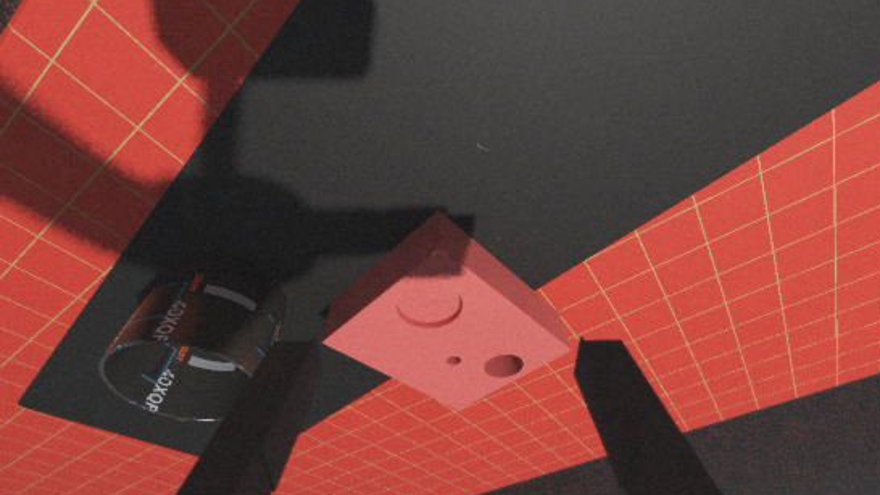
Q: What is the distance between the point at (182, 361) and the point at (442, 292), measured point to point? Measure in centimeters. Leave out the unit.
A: 17.3
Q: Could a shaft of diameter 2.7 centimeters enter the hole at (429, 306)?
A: Yes
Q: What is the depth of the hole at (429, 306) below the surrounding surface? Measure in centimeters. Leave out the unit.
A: 0.5
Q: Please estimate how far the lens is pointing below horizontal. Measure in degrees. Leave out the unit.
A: 52
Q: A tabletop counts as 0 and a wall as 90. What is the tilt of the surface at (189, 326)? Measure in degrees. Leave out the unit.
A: 90
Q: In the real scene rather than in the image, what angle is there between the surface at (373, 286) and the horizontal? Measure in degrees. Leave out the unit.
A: 90
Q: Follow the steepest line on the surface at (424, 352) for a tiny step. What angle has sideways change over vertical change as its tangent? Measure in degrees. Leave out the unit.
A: 90
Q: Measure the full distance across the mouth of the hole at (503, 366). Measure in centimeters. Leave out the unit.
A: 2.8
